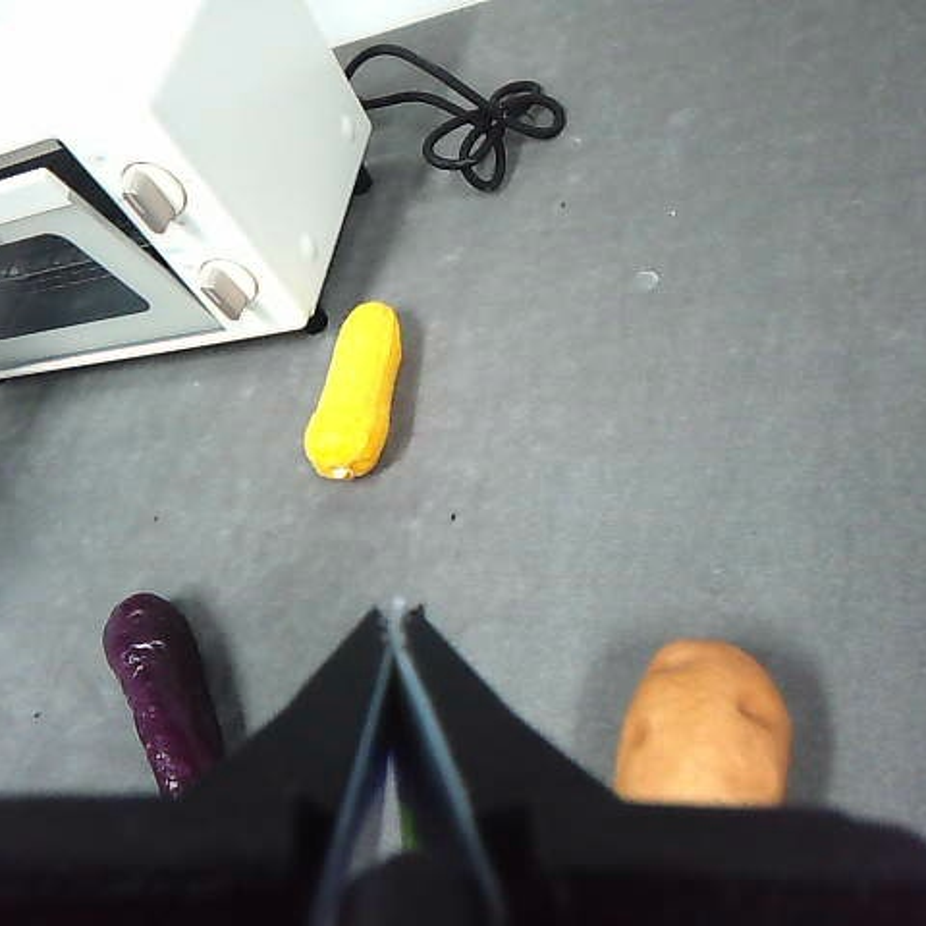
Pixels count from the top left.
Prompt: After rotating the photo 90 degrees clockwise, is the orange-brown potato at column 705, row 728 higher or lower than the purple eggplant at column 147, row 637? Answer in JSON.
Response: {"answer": "lower"}

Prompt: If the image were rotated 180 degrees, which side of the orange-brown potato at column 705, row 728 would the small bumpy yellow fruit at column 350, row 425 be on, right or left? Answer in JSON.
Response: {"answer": "right"}

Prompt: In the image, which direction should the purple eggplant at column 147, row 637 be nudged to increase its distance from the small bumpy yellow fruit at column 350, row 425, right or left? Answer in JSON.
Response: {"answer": "left"}

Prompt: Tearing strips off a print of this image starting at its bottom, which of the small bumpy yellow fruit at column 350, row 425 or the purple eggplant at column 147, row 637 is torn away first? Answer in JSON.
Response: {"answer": "the purple eggplant"}

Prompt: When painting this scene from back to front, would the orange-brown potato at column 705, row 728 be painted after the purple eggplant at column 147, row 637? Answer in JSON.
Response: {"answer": "yes"}

